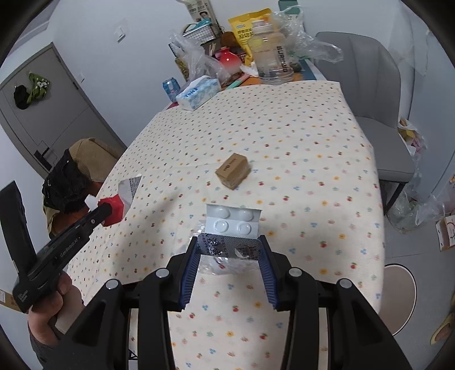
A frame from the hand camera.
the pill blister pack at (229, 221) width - 22 mm.
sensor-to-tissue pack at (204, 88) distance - 496 mm.
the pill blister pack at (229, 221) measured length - 39 mm.
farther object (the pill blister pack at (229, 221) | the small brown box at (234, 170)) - The small brown box.
